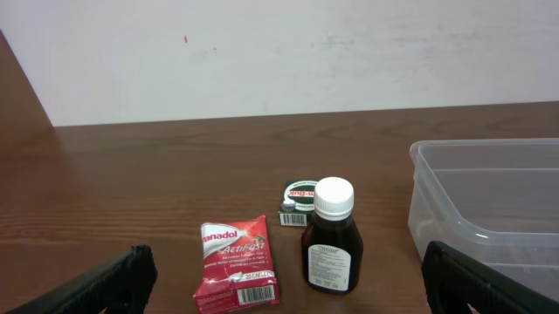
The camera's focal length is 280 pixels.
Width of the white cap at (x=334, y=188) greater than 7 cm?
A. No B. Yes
A
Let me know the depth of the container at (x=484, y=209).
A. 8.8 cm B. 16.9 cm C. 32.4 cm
C
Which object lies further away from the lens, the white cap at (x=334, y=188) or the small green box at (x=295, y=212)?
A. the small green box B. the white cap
A
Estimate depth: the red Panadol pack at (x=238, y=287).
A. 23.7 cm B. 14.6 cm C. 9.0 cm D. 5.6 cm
A
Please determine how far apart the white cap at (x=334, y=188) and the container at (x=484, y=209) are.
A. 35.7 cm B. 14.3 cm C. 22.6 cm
C
